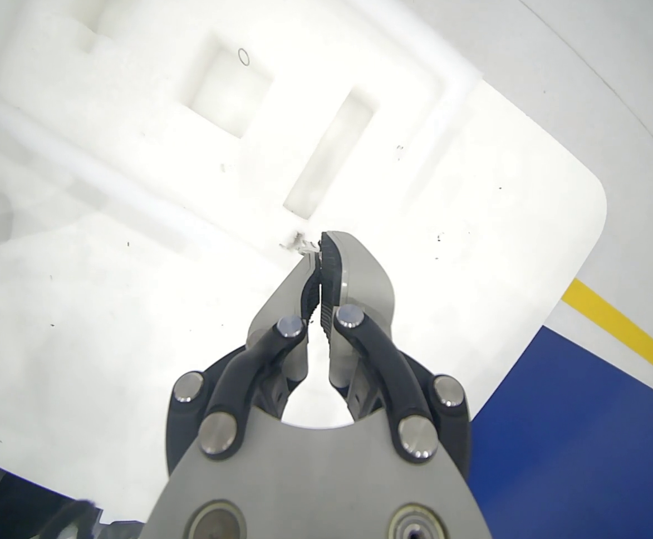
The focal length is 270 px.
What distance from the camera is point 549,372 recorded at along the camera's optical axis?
326 mm

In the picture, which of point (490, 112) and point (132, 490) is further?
point (132, 490)

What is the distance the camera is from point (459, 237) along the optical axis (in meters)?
0.253

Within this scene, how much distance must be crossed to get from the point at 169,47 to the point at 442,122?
0.193 meters

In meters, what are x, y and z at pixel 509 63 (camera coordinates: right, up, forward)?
(0.566, 0.636, 0.728)

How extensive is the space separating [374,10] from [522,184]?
0.203 m

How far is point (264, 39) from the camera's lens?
15.9 centimetres

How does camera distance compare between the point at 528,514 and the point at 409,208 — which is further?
the point at 528,514

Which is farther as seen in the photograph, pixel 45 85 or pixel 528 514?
pixel 528 514

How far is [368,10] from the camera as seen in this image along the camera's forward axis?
0.156m

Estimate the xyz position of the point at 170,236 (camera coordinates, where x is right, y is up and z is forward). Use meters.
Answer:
(-0.133, 0.028, 0.221)

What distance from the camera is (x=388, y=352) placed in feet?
0.252

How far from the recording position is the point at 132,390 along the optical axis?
0.261 metres

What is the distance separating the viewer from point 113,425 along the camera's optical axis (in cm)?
27.1

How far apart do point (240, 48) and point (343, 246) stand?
16.0 centimetres

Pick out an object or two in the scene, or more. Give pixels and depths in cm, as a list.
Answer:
- blue mat (582, 442): 26.2 cm
- foam tray (119, 133): 16.5 cm

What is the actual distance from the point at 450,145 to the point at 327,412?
0.296 m

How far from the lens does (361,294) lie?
0.091 metres
